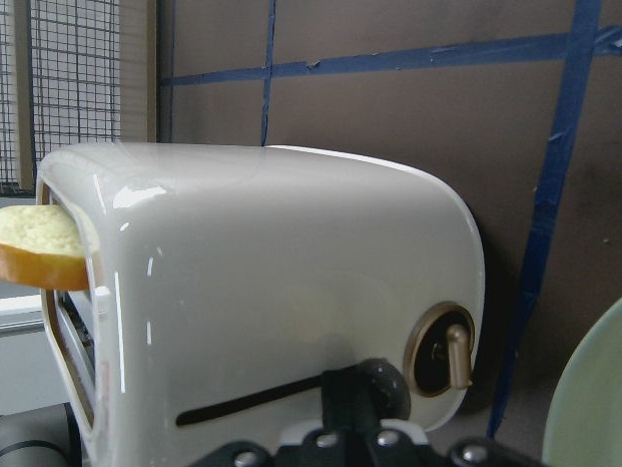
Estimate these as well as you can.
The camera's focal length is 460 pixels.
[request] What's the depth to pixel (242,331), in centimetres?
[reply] It's 14.1 centimetres away.
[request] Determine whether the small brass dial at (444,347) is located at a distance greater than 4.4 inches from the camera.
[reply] Yep
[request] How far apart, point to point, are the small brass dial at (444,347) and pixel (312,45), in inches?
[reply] 9.0 inches
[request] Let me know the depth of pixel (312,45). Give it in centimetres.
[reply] Pixel (312,45) sits about 32.0 centimetres away.
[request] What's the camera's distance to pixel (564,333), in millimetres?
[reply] 187 millimetres from the camera.
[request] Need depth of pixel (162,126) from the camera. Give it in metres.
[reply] It's 0.606 metres away.
